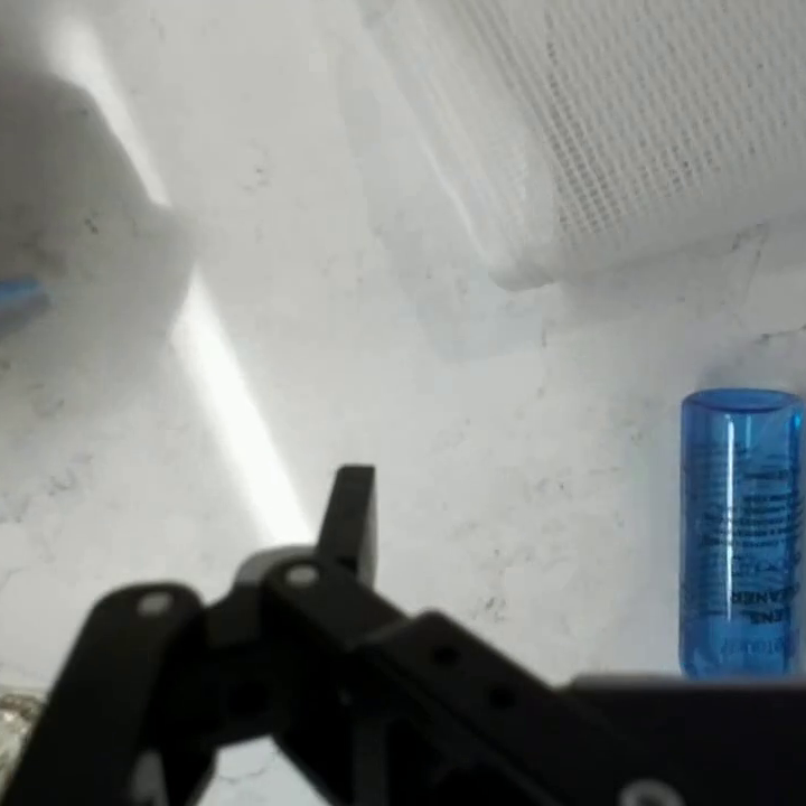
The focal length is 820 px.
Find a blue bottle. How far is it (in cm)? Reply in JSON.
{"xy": [740, 421], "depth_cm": 21.2}
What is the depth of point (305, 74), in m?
0.230
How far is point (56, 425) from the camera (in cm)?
25.6
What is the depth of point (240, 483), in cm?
25.4
